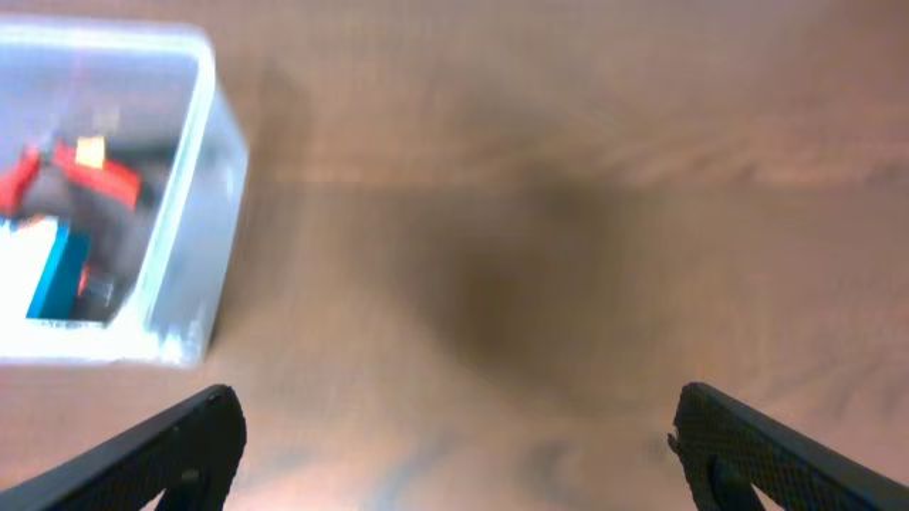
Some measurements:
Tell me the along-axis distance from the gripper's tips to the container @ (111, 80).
0.255 metres

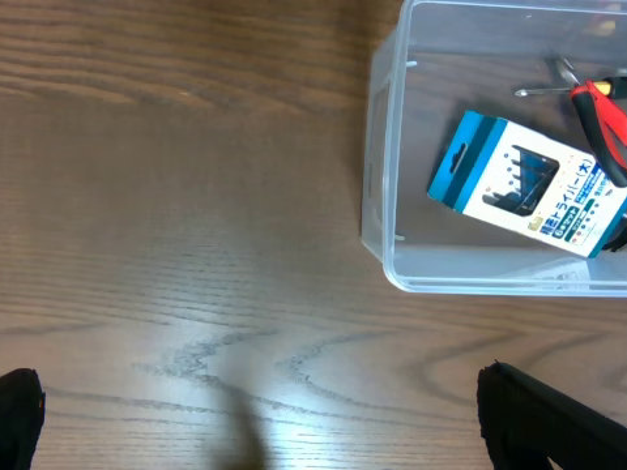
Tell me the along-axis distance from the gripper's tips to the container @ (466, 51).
0.308 metres

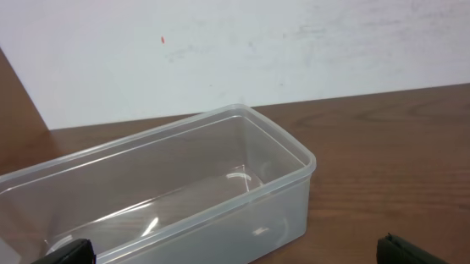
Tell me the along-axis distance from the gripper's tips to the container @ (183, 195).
0.254 metres

